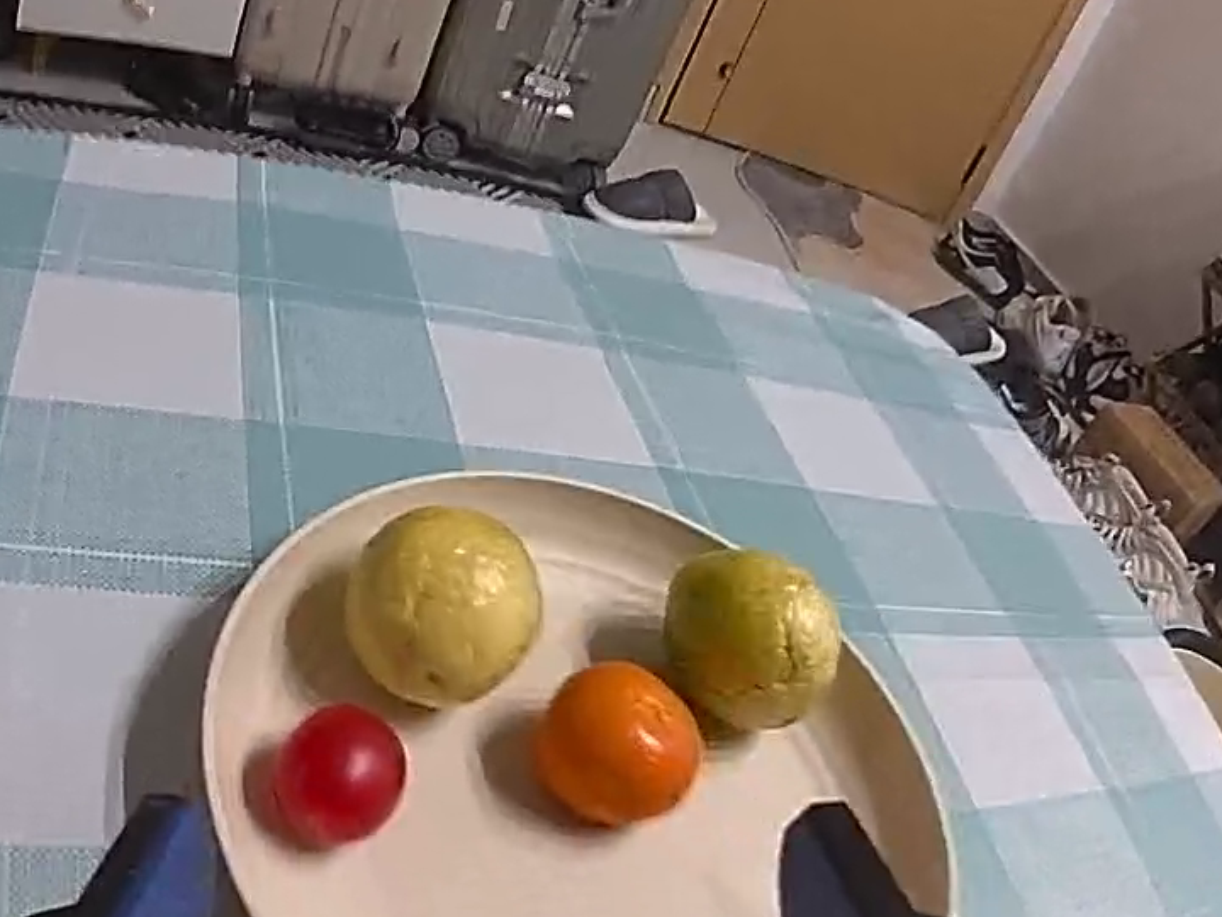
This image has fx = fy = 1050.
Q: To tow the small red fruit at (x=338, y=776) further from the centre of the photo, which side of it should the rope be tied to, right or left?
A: Left
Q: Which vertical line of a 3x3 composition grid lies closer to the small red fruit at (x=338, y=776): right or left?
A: Left
